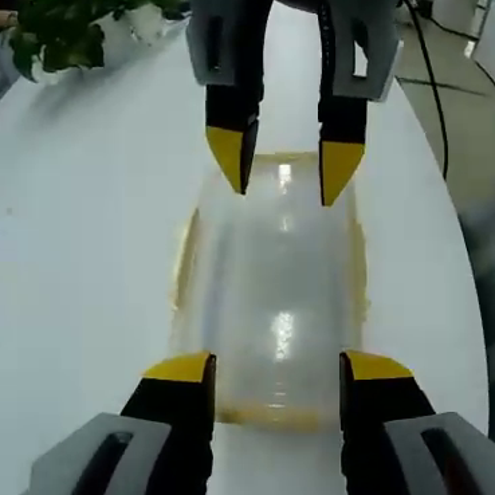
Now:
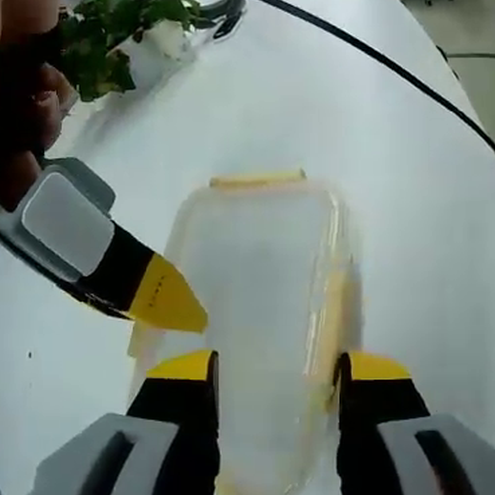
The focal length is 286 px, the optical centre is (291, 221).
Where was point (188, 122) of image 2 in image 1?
[164, 107]
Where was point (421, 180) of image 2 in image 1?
[383, 178]
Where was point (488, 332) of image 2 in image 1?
[442, 288]
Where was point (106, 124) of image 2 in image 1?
[63, 99]
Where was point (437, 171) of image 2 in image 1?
[395, 173]
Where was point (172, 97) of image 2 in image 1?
[143, 81]
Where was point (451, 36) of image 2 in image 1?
hidden
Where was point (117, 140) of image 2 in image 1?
[80, 115]
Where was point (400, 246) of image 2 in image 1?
[371, 225]
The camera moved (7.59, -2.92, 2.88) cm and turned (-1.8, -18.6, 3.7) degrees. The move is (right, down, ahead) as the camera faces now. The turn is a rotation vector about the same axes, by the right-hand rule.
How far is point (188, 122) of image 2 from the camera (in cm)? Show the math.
In image 1: (164, 107)
Lens distortion: too large to triangulate
Estimated depth: about 36.8 cm
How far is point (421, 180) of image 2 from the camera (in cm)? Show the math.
In image 1: (383, 178)
Lens distortion: too large to triangulate
Estimated depth: about 21.4 cm
